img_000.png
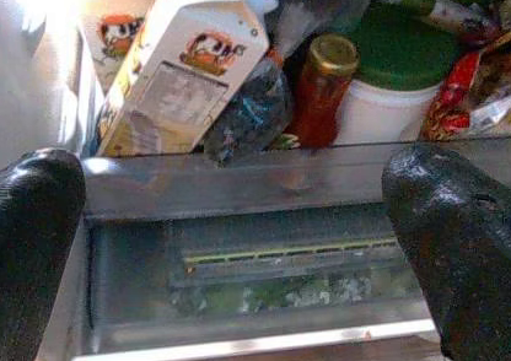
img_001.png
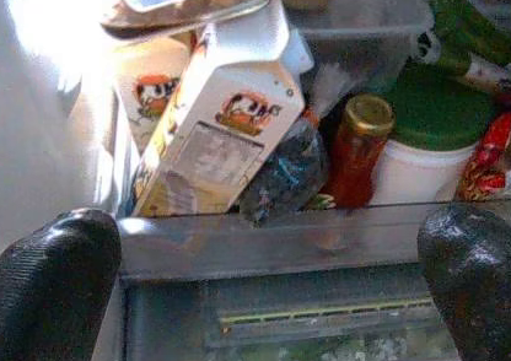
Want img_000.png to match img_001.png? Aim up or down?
up
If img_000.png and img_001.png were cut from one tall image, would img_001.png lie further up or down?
up
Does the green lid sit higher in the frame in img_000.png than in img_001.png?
yes
